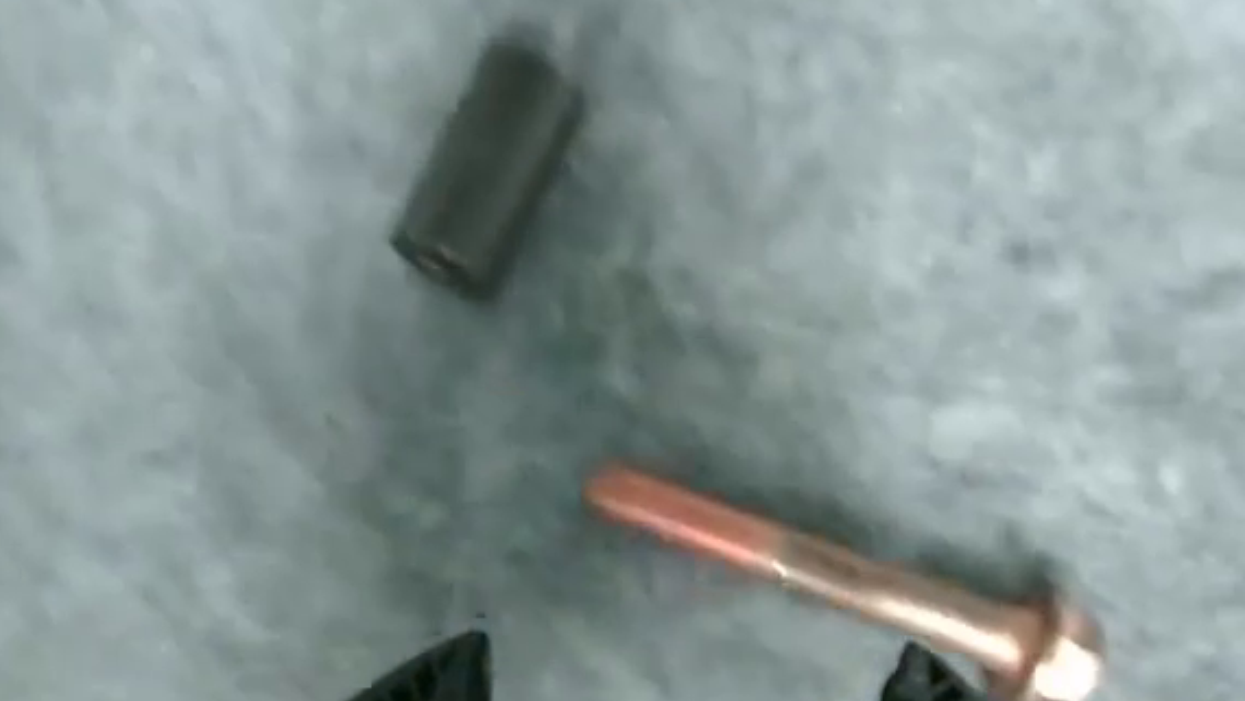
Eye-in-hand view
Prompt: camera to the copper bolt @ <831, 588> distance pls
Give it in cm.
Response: 14.4 centimeters.

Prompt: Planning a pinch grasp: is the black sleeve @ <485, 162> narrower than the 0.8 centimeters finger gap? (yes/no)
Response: No.

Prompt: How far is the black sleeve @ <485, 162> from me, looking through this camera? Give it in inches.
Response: 5.7 inches.

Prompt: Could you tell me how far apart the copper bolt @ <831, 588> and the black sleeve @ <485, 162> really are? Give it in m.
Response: 0.081 meters.

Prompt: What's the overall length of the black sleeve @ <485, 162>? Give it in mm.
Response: 37 millimeters.

